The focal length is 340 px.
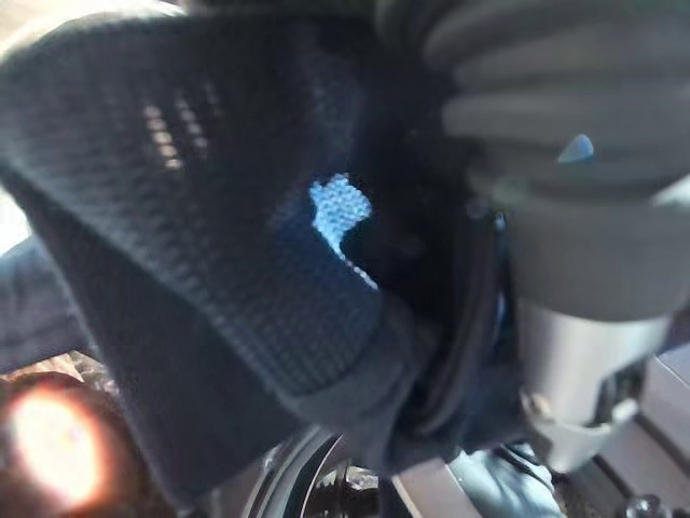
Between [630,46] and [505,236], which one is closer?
[630,46]

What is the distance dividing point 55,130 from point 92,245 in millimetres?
17

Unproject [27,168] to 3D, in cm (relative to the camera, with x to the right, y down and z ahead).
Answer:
(-4.6, -1.5, 4.7)

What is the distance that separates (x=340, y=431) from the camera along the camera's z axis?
0.071 m

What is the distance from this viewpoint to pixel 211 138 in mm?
49

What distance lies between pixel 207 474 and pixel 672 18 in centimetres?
10.9

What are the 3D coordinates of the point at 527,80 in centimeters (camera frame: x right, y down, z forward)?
(2.5, -2.8, 4.8)

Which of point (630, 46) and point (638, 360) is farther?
point (638, 360)

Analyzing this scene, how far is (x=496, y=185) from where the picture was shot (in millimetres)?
58

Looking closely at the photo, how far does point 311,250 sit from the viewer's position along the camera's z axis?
0.060m

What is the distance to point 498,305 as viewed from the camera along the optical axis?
2.98 inches

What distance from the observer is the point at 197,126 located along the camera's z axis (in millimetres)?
48

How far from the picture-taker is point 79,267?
0.173ft

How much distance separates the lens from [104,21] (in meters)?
0.040

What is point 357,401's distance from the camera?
0.218 ft

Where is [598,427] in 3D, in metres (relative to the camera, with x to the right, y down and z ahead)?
(0.052, 0.032, 0.072)

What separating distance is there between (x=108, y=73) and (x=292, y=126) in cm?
2.5

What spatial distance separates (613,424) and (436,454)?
1.53 inches

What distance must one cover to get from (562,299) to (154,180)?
0.067m
